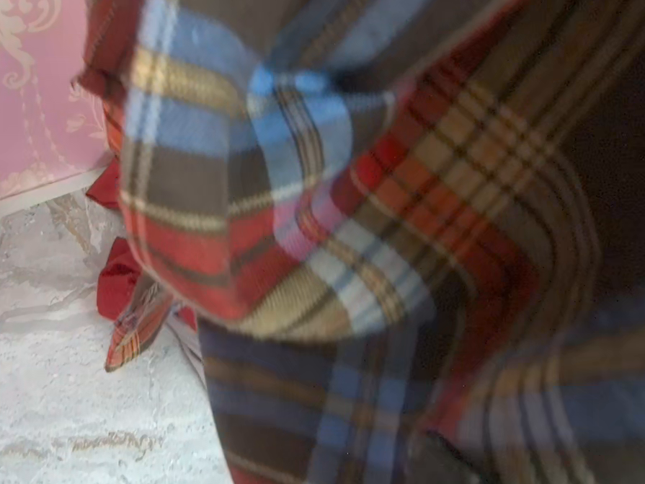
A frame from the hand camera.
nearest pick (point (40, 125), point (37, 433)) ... point (37, 433)
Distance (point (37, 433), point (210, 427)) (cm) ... 14
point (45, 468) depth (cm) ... 33
